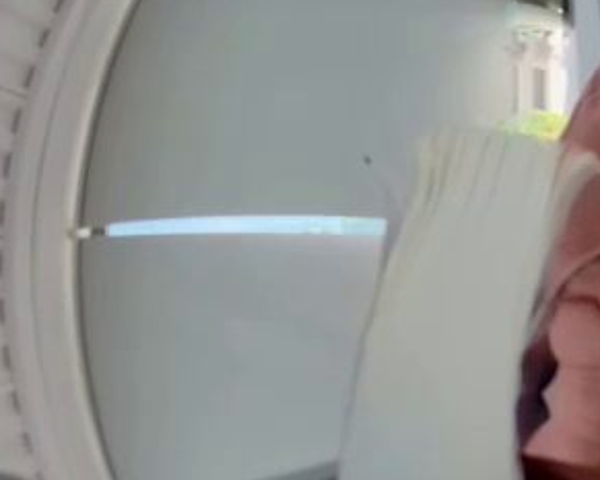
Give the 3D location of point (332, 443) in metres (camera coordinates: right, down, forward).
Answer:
(0.062, 0.697, 0.957)

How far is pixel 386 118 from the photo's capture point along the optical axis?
0.969m

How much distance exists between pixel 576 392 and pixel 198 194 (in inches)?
51.37

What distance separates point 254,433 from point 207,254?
0.680m

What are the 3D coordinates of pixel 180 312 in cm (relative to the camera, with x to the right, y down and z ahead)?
(-47.7, 26.1, 127.7)

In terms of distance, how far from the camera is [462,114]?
86.4 cm

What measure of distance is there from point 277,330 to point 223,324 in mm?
225

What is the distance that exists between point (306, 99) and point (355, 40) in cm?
27.5

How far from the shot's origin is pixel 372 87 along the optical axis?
100.6 centimetres

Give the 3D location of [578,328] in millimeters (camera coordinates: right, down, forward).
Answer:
(409, 123, 323)

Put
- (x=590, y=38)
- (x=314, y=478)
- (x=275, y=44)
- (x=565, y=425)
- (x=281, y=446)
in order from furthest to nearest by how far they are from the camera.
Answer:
(x=275, y=44), (x=281, y=446), (x=590, y=38), (x=565, y=425), (x=314, y=478)

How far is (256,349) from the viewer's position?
1106mm

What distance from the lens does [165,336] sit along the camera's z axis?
51.70 inches

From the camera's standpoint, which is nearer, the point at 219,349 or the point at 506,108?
the point at 506,108

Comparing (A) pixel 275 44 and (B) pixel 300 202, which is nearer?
(B) pixel 300 202

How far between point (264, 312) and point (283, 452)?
529mm

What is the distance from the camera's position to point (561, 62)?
686 mm

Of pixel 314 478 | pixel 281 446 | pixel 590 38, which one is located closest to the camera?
pixel 314 478

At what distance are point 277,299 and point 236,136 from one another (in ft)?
1.978

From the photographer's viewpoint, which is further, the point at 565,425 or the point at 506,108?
the point at 506,108

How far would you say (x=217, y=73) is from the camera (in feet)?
4.297

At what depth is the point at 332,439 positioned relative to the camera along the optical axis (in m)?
0.959

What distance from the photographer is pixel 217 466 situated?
1.191 meters
